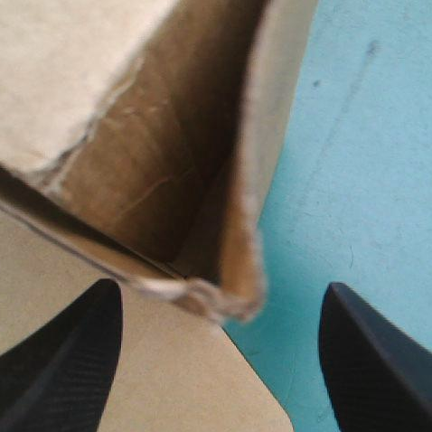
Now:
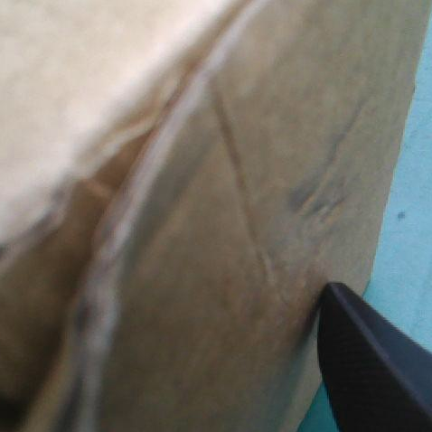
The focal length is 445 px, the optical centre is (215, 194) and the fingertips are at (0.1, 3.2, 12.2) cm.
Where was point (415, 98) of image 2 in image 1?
out of view
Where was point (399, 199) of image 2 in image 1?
[316, 68]
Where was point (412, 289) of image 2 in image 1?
[316, 145]
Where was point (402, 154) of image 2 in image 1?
[324, 27]
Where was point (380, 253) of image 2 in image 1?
[295, 116]
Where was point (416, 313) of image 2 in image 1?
[316, 163]
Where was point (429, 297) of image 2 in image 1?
[328, 151]
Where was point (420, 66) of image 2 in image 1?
out of view
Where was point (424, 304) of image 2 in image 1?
[323, 156]
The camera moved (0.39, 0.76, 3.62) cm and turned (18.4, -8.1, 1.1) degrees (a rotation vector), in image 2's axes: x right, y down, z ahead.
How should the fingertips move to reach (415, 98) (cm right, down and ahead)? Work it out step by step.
In image 1: out of view, so can't triangulate
Estimated depth ≈ 24.4 cm
Right of the camera ≈ 10.8 cm
Down from the camera ≈ -5.3 cm
From the fingertips = (right, down, depth) - fingertips = (10.8, -5.3, 24.4) - (0.1, 3.2, 12.2) = (10.7, -8.5, 12.2) cm
Would the fingertips close on that exact spot? no
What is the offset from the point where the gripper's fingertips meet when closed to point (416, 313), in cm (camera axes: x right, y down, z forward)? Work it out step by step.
In image 1: (316, 163)
Lens distortion: small, but the point shifts too little to triangulate reliably
Estimated depth ≈ 19.8 cm
Right of the camera ≈ 8.8 cm
Down from the camera ≈ 5.2 cm
From the fingertips = (right, down, depth) - fingertips = (8.8, 5.2, 19.8) - (0.1, 3.2, 12.2) = (8.7, 2.0, 7.6) cm
Would the fingertips close on that exact spot? no
